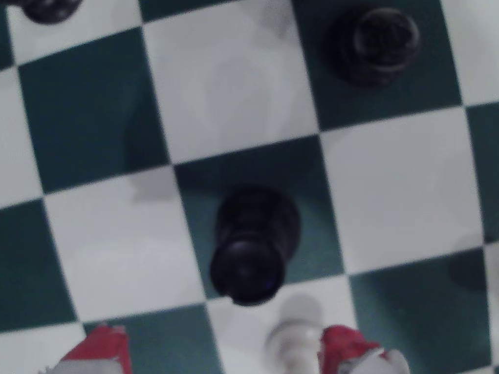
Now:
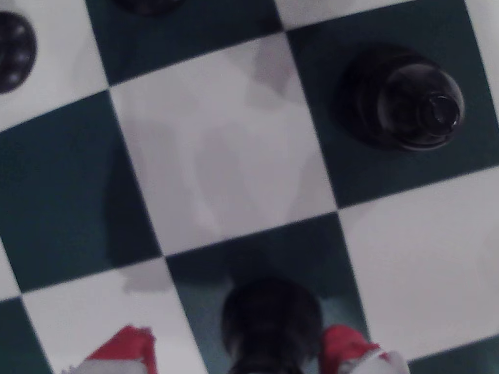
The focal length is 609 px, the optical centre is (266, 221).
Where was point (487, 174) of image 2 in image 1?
[445, 113]
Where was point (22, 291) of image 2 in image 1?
[45, 193]
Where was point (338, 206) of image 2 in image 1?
[320, 130]
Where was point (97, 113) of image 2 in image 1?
[129, 45]
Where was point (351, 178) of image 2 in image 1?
[333, 108]
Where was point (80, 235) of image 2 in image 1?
[104, 144]
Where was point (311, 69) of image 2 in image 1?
[305, 20]
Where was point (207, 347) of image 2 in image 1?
[203, 247]
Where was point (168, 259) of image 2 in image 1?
[176, 167]
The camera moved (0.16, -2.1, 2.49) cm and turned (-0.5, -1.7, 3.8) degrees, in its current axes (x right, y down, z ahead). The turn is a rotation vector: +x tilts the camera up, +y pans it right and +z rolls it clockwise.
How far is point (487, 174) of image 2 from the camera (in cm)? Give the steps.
In image 1: (445, 113)
Lens distortion: too large to triangulate
Depth ≈ 11.4 cm
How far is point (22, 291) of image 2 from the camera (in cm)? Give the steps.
In image 1: (45, 193)
Lens distortion: too large to triangulate
Depth ≈ 12.7 cm
